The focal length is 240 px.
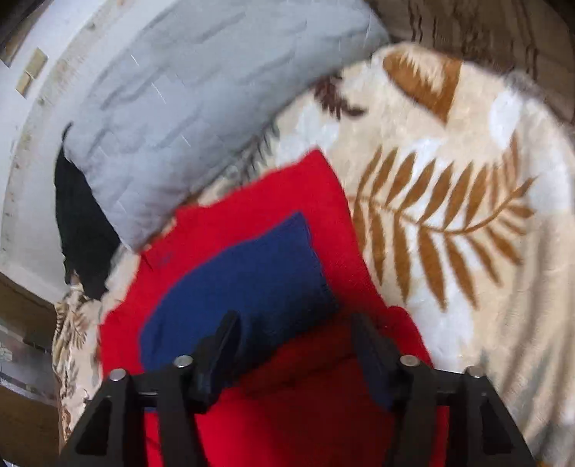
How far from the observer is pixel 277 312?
0.142 metres

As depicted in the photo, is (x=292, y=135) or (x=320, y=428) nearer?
(x=320, y=428)

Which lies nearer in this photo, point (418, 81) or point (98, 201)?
point (418, 81)

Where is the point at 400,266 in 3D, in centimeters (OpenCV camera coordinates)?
(7.1, 2.0, 13.5)

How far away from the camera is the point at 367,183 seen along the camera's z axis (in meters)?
0.177

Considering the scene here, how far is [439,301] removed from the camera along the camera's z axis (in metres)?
0.110

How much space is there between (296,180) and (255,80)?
170 millimetres

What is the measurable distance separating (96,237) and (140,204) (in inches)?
10.70

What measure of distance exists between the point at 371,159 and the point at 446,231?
3.52 inches

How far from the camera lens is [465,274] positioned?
107mm

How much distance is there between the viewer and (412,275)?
127 mm

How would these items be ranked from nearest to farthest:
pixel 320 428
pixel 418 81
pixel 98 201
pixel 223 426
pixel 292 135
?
pixel 320 428 → pixel 223 426 → pixel 418 81 → pixel 292 135 → pixel 98 201

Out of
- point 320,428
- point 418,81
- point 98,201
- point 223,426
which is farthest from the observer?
point 98,201

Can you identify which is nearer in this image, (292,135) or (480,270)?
(480,270)

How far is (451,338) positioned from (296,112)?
10.89 inches

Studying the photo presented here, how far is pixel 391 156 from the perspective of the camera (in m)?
0.174

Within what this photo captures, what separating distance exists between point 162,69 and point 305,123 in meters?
0.245

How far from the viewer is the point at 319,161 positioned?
0.629 feet

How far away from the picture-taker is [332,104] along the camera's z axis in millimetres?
238

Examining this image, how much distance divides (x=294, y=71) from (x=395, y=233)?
0.812 feet

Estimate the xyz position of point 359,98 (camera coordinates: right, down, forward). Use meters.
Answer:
(0.076, -0.147, 0.218)

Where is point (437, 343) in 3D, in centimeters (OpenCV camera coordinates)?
(8.1, 5.8, 9.9)

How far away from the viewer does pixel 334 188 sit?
0.172 m
